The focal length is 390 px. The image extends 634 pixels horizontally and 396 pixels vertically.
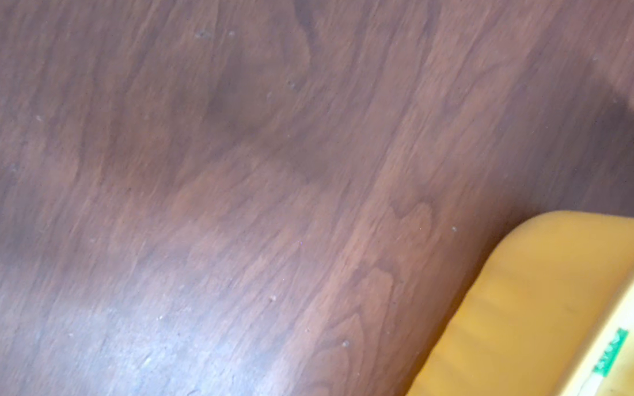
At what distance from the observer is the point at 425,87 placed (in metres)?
0.165

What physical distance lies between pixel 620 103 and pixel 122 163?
23.1 centimetres

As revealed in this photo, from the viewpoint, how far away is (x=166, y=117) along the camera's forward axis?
0.126m

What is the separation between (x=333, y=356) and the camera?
0.171 m

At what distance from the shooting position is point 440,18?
6.36 inches

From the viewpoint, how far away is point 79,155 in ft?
0.383

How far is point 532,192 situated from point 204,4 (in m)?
0.167

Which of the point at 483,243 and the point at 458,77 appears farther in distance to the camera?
the point at 483,243

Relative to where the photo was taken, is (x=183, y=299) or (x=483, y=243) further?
(x=483, y=243)

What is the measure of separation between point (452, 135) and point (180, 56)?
114 millimetres

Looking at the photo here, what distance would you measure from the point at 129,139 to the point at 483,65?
0.144 metres

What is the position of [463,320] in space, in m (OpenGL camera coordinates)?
(0.067, -0.054, -0.186)

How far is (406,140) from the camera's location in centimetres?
16.6

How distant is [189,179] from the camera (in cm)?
13.2

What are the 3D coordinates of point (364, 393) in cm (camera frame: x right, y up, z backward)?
(2.2, -8.7, -18.3)

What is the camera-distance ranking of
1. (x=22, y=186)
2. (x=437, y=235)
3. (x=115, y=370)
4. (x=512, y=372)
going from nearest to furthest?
(x=22, y=186), (x=115, y=370), (x=512, y=372), (x=437, y=235)

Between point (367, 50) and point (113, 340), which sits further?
point (367, 50)

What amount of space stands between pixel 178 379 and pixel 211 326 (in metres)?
0.024

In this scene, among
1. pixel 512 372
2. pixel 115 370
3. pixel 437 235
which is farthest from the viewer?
pixel 437 235

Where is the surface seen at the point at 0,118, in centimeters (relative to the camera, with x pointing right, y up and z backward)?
(-9.4, 2.2, -10.6)

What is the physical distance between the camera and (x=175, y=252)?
0.442 feet

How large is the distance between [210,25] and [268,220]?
0.066m

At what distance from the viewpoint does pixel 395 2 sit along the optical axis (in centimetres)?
15.2
